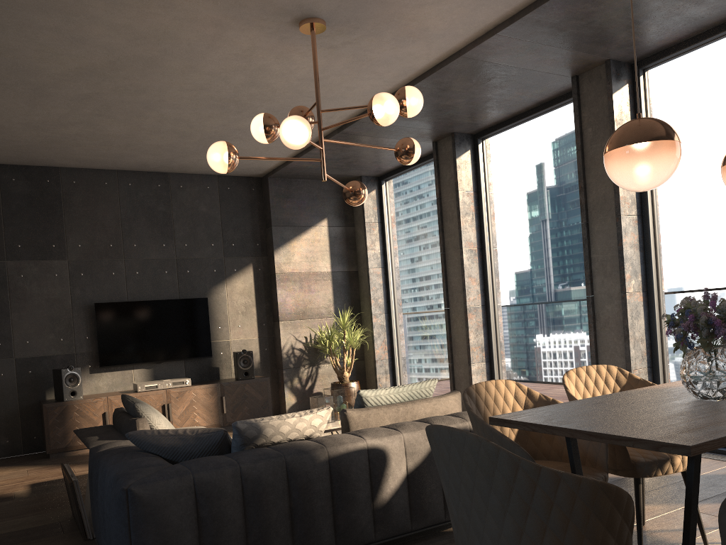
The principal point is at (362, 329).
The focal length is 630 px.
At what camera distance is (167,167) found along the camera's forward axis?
7.20m

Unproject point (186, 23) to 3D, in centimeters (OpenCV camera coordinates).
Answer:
(-109, -189, 386)

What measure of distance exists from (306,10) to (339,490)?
285 cm

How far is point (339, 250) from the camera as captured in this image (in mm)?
8311

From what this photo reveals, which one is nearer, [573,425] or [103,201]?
[573,425]

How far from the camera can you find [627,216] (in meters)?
4.88

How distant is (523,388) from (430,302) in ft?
15.3

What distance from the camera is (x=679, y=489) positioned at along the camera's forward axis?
3740 millimetres

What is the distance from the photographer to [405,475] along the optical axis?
10.2 feet

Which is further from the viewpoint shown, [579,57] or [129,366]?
[129,366]

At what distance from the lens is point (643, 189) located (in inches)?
81.9

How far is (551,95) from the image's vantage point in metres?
5.56

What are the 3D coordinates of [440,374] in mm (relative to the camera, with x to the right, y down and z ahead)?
(926, 529, 7471)

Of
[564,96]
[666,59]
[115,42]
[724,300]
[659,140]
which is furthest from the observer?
[564,96]

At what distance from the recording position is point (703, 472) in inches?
160

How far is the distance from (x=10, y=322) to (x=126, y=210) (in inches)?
68.2

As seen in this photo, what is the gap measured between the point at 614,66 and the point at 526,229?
5.53ft

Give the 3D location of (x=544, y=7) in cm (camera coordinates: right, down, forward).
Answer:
(114, -201, 391)

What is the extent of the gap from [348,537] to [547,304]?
3724mm

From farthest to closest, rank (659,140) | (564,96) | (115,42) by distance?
(564,96) → (115,42) → (659,140)

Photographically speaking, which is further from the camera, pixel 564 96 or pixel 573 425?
pixel 564 96

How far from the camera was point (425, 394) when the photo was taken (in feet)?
11.7

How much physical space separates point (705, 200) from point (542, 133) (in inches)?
69.7
